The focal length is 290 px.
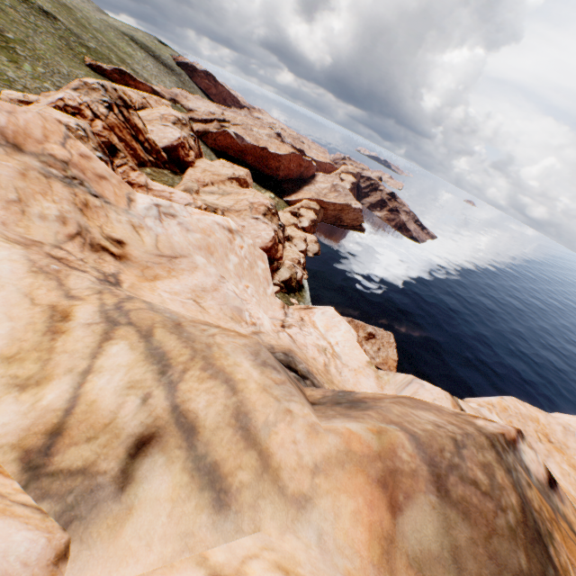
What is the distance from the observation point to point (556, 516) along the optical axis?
185 inches

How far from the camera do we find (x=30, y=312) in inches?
203

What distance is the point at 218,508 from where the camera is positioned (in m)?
3.20

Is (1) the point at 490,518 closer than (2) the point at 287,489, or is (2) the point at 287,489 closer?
(2) the point at 287,489

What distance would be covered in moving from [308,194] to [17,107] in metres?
73.7

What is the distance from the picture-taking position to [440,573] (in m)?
3.23

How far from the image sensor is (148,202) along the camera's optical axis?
11.9 meters

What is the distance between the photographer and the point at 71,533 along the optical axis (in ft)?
9.02

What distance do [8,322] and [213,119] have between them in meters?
85.5

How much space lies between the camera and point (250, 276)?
15156 millimetres

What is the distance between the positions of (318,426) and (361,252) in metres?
74.9

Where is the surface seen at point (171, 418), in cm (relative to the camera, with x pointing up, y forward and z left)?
(-179, 396, 160)

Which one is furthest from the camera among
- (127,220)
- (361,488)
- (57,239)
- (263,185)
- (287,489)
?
(263,185)

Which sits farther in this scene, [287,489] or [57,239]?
[57,239]

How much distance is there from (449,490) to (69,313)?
6.90 meters

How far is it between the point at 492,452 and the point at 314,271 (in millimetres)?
53570

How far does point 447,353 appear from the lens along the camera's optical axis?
5428cm

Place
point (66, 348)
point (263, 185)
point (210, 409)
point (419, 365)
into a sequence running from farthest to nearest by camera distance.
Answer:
point (263, 185) > point (419, 365) > point (66, 348) > point (210, 409)

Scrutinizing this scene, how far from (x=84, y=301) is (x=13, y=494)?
146 inches

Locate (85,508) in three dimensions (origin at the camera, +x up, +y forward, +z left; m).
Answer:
(-2.24, 2.92, 2.06)

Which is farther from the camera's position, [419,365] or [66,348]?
[419,365]

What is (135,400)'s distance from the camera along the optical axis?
13.4 feet

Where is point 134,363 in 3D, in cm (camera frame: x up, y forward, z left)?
(-121, 466, 248)
